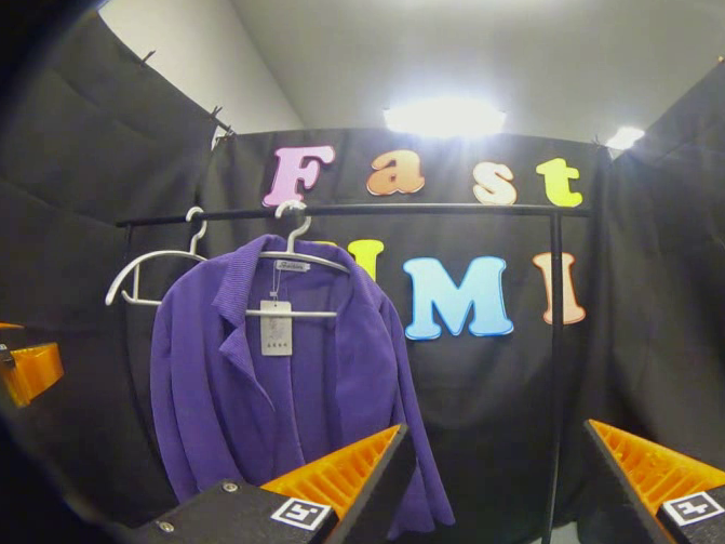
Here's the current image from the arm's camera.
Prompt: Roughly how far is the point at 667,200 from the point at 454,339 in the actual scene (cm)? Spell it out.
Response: eighty-four centimetres

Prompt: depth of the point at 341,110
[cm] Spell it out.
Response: three hundred eight centimetres

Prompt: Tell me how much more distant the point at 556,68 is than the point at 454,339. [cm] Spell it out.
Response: ninety-two centimetres

